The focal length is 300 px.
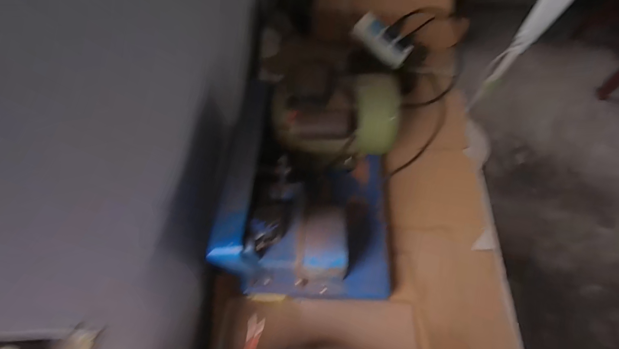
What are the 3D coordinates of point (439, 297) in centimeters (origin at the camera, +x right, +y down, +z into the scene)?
(24.6, 23.2, 56.6)

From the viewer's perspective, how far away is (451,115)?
2.371 ft

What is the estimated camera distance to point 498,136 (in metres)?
1.591

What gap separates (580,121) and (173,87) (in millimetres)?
2089

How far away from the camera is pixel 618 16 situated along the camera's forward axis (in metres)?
1.505

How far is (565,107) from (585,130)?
0.614 feet

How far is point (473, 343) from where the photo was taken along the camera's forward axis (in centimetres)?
53.8

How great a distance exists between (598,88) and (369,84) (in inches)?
72.30

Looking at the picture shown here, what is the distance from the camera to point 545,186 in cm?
141.1

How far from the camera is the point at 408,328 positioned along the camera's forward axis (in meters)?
0.549

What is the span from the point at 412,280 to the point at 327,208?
23.7 cm

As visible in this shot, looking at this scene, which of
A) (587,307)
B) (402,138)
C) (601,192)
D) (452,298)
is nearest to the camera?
(452,298)

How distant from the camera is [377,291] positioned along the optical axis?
0.535 meters

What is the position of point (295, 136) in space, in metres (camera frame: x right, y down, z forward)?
(-0.024, -0.068, 0.526)

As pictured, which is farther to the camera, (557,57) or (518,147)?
(557,57)

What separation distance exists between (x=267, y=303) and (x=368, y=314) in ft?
0.630

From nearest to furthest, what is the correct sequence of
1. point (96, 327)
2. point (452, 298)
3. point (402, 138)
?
point (96, 327) → point (452, 298) → point (402, 138)

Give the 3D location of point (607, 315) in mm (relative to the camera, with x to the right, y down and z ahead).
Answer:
(1170, 555, 1176)

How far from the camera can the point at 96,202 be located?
0.890 ft

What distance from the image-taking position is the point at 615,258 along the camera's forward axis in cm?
125.2

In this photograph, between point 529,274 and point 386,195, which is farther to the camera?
point 529,274

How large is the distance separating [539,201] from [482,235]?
3.462 ft
